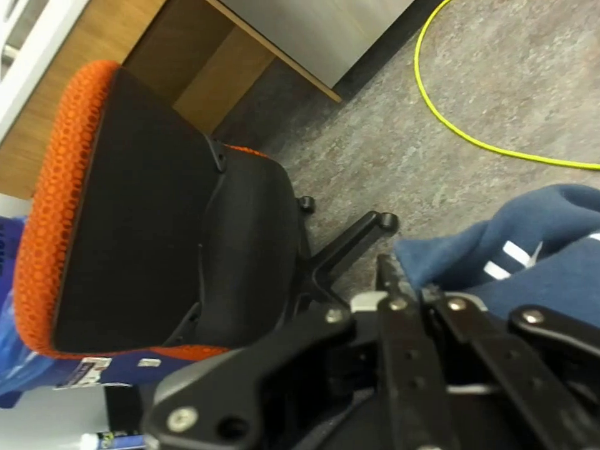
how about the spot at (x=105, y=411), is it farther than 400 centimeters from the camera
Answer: no
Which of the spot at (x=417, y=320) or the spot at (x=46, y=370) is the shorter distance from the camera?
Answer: spot at (x=417, y=320)
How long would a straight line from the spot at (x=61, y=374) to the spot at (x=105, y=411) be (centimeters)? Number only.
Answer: 39
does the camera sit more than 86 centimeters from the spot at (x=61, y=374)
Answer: yes
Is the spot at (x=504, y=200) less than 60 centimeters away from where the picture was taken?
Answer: no
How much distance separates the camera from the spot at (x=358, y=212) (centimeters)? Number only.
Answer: 134
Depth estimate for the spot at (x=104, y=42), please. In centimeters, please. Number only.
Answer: 113
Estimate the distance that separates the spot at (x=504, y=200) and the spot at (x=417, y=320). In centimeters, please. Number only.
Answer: 107
